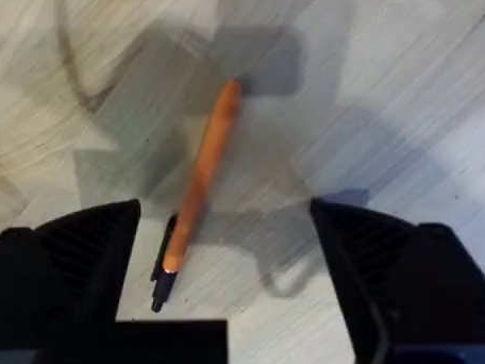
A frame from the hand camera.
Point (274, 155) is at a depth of 0.199 meters.
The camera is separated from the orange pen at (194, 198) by 0.204 meters.
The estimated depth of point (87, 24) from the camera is 0.175 meters.
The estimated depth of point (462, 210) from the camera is 0.208 meters.
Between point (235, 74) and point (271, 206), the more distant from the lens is point (271, 206).
